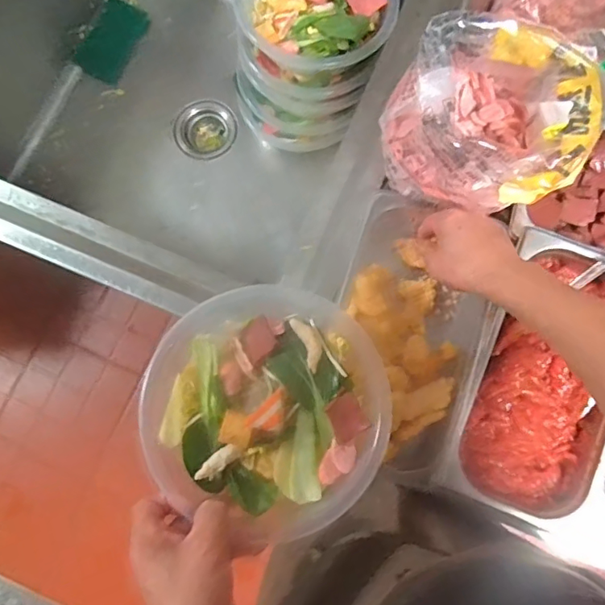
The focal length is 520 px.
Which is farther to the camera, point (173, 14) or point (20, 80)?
point (173, 14)

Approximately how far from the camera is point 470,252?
513 millimetres

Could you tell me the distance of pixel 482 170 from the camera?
1.637ft

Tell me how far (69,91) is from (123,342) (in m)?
0.743

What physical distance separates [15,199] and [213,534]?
0.517 m

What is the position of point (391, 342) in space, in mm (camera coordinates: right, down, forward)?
(109, 49, 628)

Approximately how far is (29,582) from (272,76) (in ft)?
4.789

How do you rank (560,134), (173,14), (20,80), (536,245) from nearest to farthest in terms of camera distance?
(560,134)
(536,245)
(20,80)
(173,14)

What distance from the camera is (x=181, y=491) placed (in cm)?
47.2

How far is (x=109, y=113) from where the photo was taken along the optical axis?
1023 mm

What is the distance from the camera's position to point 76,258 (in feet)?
2.156

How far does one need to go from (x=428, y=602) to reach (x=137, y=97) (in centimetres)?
101.1

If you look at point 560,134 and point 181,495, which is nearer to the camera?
point 181,495

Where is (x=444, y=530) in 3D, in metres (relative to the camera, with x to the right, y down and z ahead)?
(0.142, 0.229, 0.517)

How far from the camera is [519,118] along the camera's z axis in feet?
1.958

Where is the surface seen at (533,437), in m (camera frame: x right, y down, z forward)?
(0.265, 0.155, 0.586)

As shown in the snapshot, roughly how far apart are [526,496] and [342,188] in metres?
0.427

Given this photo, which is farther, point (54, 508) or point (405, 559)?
point (54, 508)

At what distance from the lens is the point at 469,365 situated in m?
0.592

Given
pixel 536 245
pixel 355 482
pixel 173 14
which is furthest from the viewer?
pixel 173 14

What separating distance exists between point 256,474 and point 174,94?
851 millimetres

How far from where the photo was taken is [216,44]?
1054 mm

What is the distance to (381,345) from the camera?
0.622 m
